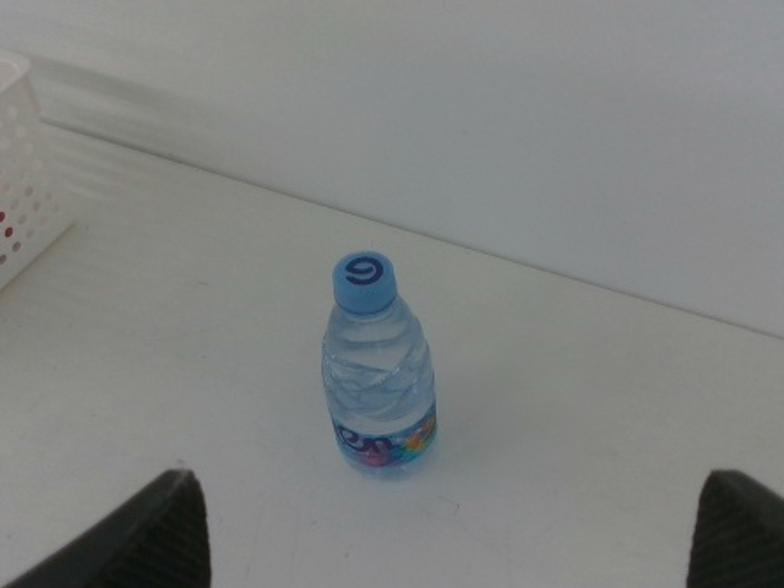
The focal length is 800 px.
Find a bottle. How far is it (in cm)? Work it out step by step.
Position in the image: (376, 364)
Edge pixels: (321, 374), (429, 355)
Apparent size = √((429 − 321)² + (374 − 355)²) = 110 px
Actual size ≈ 6.0 cm
Distance from the camera = focal length × actual size ÷ apparent size = 800 × 6.0 ÷ 110 = 43.6 cm
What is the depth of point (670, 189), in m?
0.510
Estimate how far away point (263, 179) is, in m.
0.684
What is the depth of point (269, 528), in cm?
48.3
